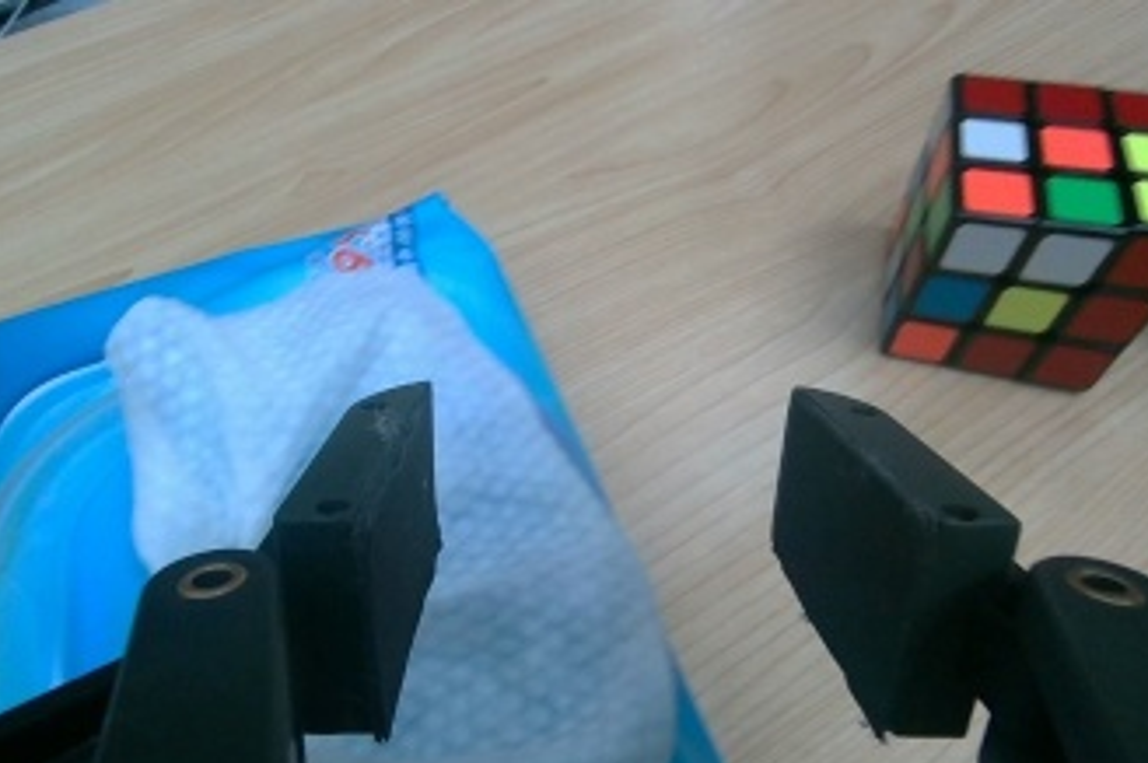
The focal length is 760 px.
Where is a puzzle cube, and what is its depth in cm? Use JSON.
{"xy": [1055, 232], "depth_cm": 17.3}
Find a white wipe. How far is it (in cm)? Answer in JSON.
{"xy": [526, 754], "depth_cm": 10.7}
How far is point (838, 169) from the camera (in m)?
0.268
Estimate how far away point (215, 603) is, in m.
0.063
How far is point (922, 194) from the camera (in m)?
0.210
